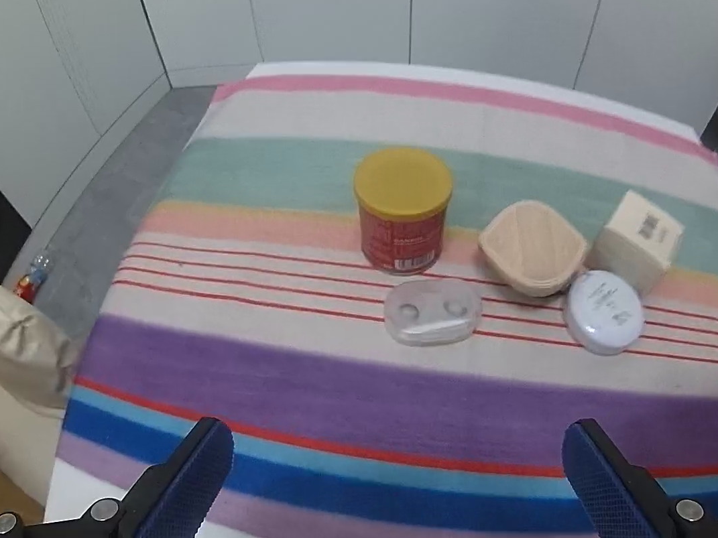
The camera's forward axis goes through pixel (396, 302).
- Give three numbers, x, y, z, in cm: the position of the yellow lid relative to the camera, with axes x right, y up, z backward.
= (0.4, 7.1, -22.5)
- Hey, could you tell me where the beige pouch sits relative to the gripper camera? Give me x, y, z in cm, with the axes defined as x right, y up, z backward.
= (8.3, 3.4, -23.8)
